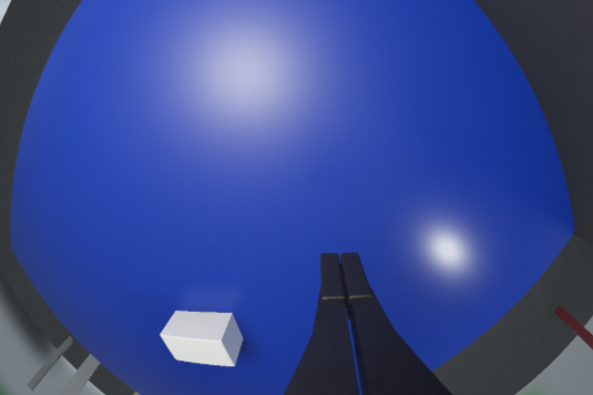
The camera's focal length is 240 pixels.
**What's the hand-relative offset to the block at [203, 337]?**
Left 13.8 cm, down 13.9 cm and forward 6.4 cm

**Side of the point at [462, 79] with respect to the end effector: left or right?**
Right

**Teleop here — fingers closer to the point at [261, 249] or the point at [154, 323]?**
The point at [261, 249]

